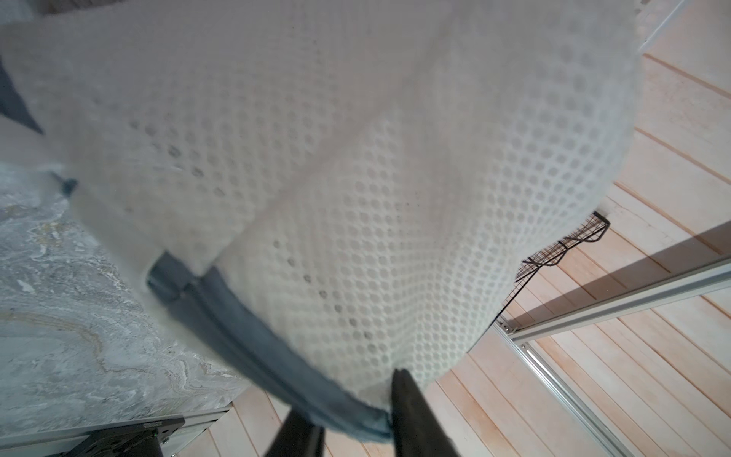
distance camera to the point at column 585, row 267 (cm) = 52.8
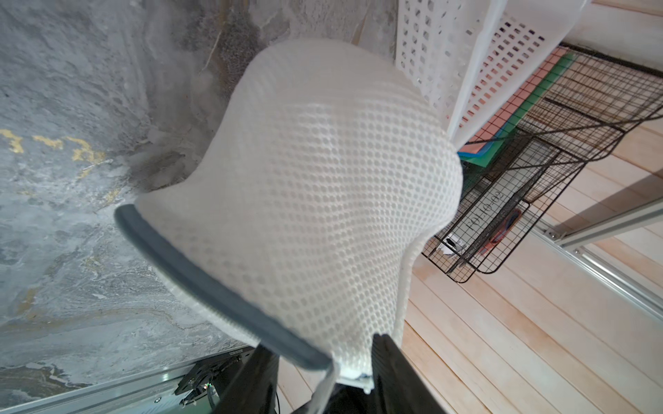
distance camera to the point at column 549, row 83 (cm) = 33.1
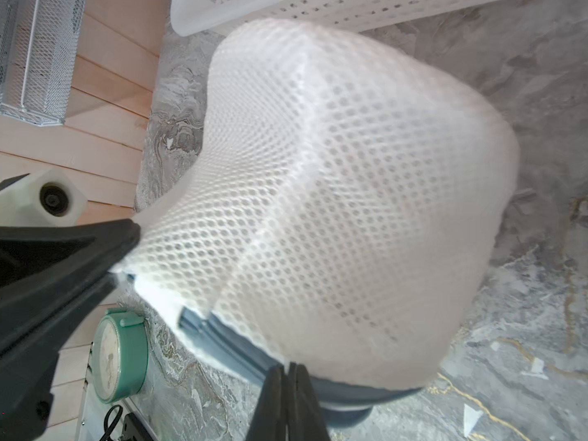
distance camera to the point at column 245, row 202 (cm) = 10.2
